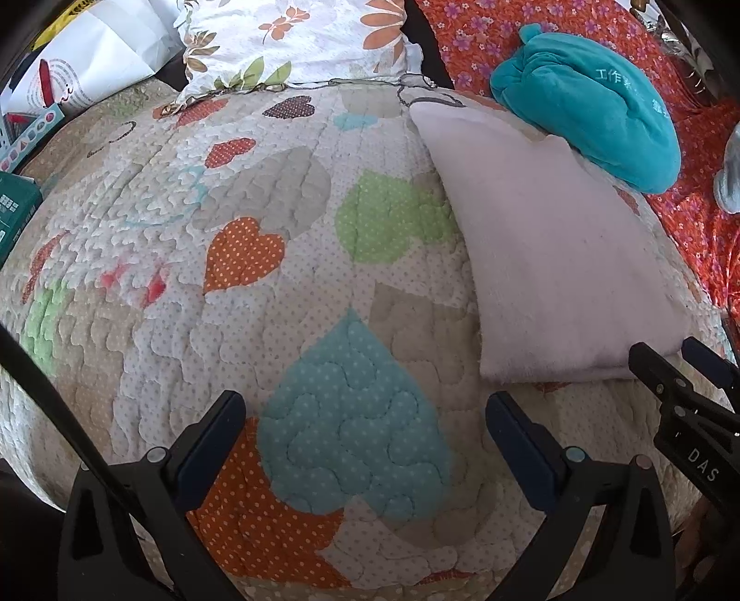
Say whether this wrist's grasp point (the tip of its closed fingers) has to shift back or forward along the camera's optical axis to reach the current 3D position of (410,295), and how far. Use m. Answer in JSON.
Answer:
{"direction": "forward", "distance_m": 0.022}

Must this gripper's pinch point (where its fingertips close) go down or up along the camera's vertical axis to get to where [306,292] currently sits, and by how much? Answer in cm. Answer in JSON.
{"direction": "up", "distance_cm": 4.5}

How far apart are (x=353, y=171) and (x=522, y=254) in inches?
6.12

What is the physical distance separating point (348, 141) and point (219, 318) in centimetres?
21.2

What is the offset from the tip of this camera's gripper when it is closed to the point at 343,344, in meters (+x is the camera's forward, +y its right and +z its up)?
(0.006, -0.011, 0.019)

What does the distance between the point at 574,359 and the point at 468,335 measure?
0.057m

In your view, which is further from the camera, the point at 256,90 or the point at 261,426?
the point at 256,90

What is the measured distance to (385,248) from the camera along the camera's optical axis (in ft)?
0.558

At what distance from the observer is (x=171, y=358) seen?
126mm

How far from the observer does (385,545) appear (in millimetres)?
92

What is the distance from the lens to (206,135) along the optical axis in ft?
0.882

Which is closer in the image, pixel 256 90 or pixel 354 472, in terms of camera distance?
pixel 354 472

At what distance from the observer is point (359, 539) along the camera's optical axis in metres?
0.093

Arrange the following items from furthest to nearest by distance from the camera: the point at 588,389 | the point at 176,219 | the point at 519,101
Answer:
the point at 519,101 > the point at 176,219 > the point at 588,389

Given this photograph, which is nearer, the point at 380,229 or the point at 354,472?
the point at 354,472

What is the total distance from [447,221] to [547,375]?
12.2 cm

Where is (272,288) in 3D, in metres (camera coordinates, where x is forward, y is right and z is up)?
(0.153, -0.053, 0.012)

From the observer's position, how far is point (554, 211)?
0.136 metres

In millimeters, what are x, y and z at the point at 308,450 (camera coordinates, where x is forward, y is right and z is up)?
(110, -25, -60)

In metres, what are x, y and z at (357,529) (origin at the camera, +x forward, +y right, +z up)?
(0.095, -0.004, -0.093)

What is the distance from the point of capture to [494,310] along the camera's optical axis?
12.0 cm

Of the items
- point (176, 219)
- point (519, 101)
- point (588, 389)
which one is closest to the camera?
point (588, 389)

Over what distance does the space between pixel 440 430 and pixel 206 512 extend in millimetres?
118

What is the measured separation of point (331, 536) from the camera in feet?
0.306

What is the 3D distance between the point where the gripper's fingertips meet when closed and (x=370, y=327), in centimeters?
2.9

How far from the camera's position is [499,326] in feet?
0.383

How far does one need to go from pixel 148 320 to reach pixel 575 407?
25.2 cm
